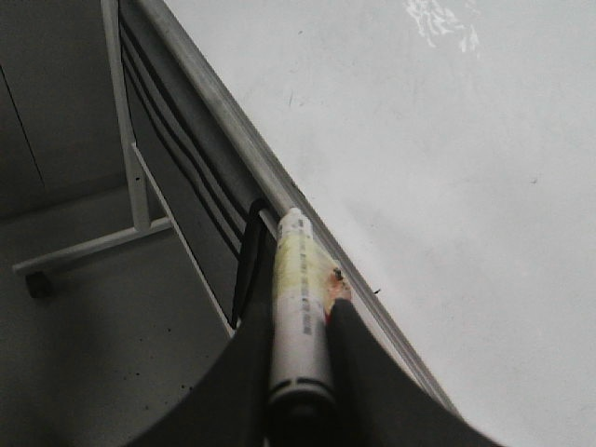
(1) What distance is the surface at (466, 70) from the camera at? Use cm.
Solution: 23.6cm
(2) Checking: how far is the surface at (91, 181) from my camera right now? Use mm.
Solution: 1233mm
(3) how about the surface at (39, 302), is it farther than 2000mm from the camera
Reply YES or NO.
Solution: NO
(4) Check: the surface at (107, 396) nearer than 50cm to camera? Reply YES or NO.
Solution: NO
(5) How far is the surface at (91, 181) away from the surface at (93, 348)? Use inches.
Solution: 17.2in
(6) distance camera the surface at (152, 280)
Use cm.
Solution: 121.8cm
